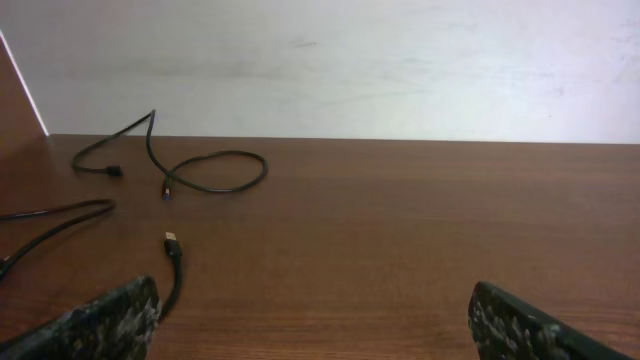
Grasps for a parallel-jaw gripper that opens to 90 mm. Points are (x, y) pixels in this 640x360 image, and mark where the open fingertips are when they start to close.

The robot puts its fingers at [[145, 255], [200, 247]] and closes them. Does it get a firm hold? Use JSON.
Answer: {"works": true}

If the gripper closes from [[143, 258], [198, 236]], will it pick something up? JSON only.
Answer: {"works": true}

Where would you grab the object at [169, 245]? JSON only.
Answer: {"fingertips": [[156, 253], [189, 243]]}

